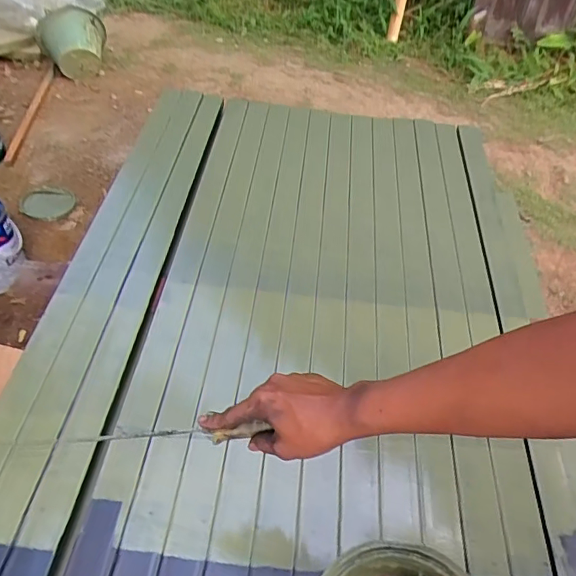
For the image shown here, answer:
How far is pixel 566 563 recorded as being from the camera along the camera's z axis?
710mm

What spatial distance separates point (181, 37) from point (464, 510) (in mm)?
2401

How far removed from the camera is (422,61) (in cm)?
235.8

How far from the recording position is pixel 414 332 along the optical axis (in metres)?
0.966

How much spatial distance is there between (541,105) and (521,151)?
1.513 ft

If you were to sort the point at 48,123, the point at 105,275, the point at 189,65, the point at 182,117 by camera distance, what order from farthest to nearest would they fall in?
the point at 189,65 > the point at 48,123 > the point at 182,117 > the point at 105,275

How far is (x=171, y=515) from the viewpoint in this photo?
0.712 metres

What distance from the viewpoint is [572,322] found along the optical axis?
1.186ft

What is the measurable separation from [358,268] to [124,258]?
0.482 meters

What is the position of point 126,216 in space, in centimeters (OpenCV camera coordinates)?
(-36.4, -16.0, 114.7)

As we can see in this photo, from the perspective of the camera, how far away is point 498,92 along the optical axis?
218.5cm

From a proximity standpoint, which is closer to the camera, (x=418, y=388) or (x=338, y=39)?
(x=418, y=388)

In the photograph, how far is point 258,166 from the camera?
121.5cm

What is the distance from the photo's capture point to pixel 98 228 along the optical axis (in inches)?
44.18

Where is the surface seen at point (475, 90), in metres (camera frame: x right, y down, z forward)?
(0.798, -0.840, 2.164)

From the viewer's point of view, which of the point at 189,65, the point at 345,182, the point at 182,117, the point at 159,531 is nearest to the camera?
the point at 159,531

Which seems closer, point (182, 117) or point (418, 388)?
point (418, 388)

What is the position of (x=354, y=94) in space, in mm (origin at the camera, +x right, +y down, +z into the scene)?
(276, -800, 2111)

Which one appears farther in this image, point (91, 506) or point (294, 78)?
point (294, 78)

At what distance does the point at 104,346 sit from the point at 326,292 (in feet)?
1.369

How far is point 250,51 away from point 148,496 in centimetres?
209.6

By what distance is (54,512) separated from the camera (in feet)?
2.326

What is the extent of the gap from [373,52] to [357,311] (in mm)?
1793
